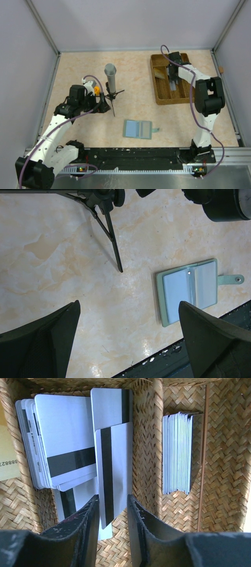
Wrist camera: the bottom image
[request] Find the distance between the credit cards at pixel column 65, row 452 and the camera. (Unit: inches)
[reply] 4.3 in
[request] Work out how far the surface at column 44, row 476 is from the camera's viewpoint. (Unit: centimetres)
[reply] 10.5 cm
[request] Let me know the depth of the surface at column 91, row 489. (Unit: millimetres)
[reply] 170 mm
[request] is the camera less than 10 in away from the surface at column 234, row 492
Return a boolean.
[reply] true
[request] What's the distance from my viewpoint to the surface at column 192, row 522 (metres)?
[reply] 0.220 m
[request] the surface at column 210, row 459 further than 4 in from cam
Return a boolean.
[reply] true
